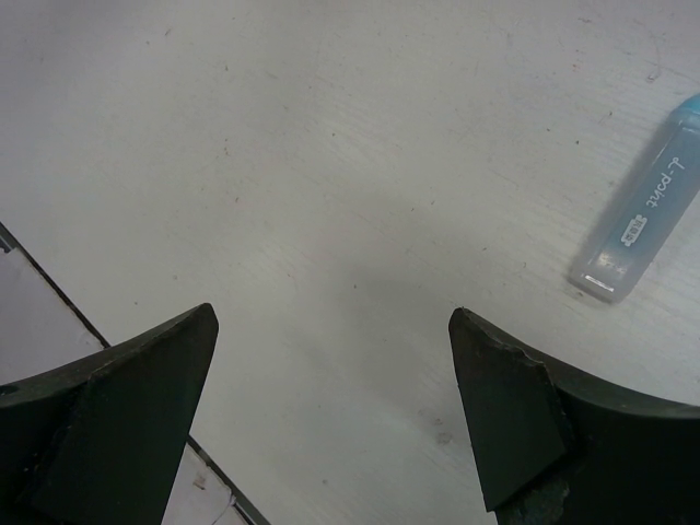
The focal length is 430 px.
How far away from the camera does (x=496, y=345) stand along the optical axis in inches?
4.16

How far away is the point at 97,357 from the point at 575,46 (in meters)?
0.225

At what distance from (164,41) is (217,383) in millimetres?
241

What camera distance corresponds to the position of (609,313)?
180 millimetres

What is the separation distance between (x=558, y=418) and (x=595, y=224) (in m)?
0.140

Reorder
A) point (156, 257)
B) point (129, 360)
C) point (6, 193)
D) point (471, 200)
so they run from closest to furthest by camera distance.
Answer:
point (129, 360) → point (471, 200) → point (156, 257) → point (6, 193)

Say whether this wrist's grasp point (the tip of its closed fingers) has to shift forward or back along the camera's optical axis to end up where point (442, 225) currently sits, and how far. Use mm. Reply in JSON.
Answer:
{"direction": "forward", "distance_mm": 62}

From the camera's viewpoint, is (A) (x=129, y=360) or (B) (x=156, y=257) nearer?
(A) (x=129, y=360)

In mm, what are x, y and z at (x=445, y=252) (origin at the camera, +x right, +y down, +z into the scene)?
(46, -8, 209)

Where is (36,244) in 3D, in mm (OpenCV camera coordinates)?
(-249, -19, 336)

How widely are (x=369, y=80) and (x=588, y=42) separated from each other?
10.7cm

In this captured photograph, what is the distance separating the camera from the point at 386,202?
224 mm

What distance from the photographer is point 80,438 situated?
7.4cm

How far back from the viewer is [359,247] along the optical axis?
0.747ft

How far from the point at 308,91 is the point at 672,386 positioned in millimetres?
229

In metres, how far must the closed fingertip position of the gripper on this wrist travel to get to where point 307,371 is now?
0.093

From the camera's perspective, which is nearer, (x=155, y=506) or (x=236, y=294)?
(x=155, y=506)

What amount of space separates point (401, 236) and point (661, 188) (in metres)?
0.110

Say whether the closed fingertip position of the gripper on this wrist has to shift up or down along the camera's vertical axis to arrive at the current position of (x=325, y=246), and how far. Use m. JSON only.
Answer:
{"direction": "up", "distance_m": 0.029}

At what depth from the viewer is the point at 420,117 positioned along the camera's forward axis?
8.71 inches

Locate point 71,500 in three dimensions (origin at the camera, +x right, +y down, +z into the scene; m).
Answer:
(-0.049, 0.041, 0.074)

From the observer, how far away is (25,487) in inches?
2.54

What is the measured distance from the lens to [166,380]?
4.26 inches

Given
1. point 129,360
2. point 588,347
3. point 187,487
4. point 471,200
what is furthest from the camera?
point 187,487

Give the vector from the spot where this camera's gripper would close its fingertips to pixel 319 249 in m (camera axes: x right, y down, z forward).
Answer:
(-0.010, -0.027, 0.087)

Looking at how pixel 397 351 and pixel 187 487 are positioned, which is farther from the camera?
pixel 187 487

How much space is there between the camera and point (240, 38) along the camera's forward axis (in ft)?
0.900
